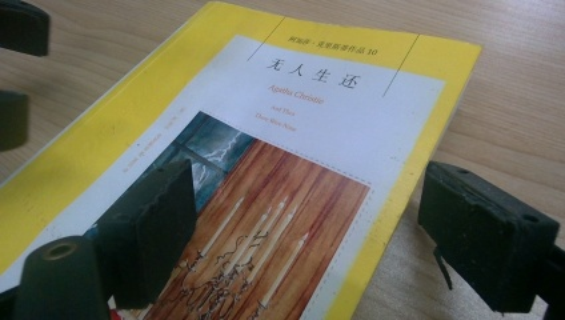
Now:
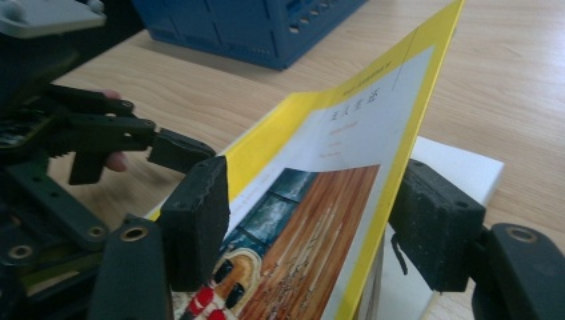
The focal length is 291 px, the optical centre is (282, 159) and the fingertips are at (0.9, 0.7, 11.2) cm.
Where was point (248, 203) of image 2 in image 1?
[147, 155]
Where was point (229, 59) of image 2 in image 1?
out of view
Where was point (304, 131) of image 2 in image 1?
[226, 62]
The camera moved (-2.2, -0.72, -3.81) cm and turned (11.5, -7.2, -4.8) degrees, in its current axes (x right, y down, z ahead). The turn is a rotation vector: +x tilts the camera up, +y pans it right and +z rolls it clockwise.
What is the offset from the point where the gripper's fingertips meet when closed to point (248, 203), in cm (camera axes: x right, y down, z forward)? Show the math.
In image 1: (147, 155)
Lens distortion: small
Corrected for the turn = (147, 155) rotated by (-11.5, 7.2, 4.8) degrees = (186, 203)
Disparity in x = 186 - 248 = -62 px
Pixels from centre = 186 - 282 = -96 px
Depth = (focal length * move right - pixels from centre * move ahead) / disparity = (291 * (-2.2) - (-96) * (-3.81)) / (-62) = (-640.2 - 365.76) / (-62) = -1005.96 / (-62) = 16.2 cm
Right of the camera = (x - centre x) * depth / focal length = (248 - 282) * 16.2 / 291 = -1.9 cm
Down from the camera = (y - centre y) * depth / focal length = (203 - 159) * 16.2 / 291 = 2.4 cm
Offset = (right, down, depth) - fingertips = (-1.9, 2.4, 16.2) - (0.9, 0.7, 11.2) = (-2.8, 1.7, 5.0) cm
Between the fingers? no
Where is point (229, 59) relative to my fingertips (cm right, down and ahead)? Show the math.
In image 1: out of view, so can't triangulate
Depth by eye ~ 32.6 cm
Right of the camera = (x - centre x) * depth / focal length = (229 - 282) * 32.6 / 291 = -5.9 cm
Down from the camera = (y - centre y) * depth / focal length = (59 - 159) * 32.6 / 291 = -11.2 cm
Offset = (right, down, depth) - fingertips = (-5.9, -11.2, 32.6) - (0.9, 0.7, 11.2) = (-6.8, -11.9, 21.4) cm
Between the fingers? no
